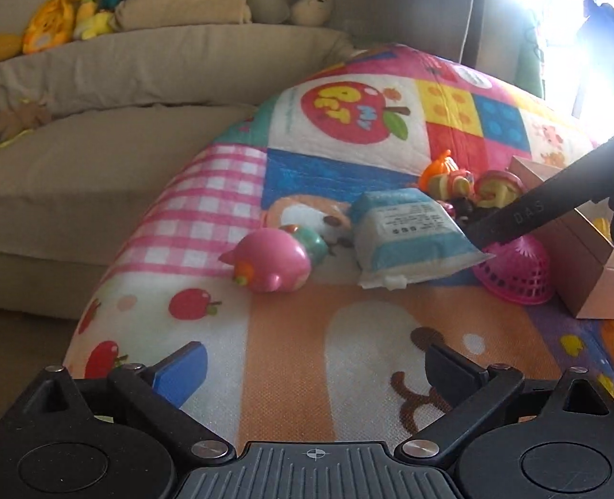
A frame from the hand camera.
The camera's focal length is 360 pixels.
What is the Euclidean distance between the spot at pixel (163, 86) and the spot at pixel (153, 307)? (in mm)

~1057 mm

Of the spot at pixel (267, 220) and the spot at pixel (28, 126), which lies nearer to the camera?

the spot at pixel (267, 220)

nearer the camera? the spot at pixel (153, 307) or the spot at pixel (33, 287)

the spot at pixel (153, 307)

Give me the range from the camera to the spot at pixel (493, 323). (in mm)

~220 mm

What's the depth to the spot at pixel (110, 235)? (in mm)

~606 mm

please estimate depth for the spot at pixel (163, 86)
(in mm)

~1015 mm

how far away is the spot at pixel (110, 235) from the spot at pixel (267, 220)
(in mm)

~457 mm

